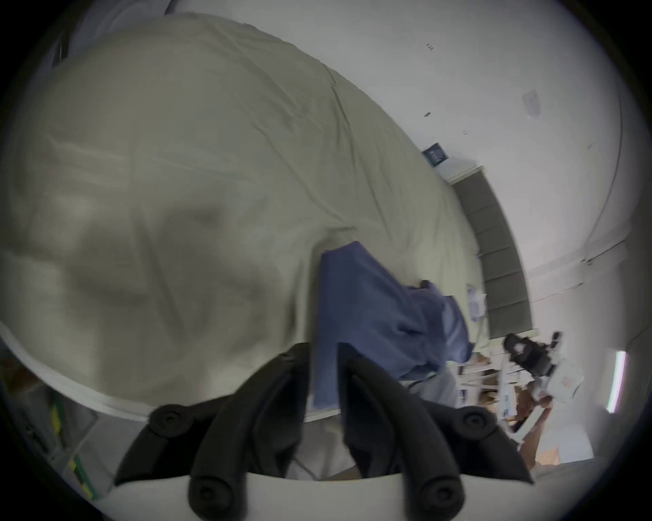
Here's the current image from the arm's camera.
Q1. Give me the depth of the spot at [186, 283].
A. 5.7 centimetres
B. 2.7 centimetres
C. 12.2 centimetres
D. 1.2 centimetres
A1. C. 12.2 centimetres

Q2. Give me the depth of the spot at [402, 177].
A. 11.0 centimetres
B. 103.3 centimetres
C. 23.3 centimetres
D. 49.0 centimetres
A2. D. 49.0 centimetres

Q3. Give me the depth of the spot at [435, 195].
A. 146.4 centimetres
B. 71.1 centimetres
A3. B. 71.1 centimetres

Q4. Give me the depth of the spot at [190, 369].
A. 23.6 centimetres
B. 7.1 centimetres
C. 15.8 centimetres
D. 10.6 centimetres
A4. D. 10.6 centimetres

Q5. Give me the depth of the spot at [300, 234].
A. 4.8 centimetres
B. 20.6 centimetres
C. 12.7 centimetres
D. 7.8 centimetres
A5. B. 20.6 centimetres

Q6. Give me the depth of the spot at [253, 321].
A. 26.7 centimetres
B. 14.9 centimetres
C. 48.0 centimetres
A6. B. 14.9 centimetres

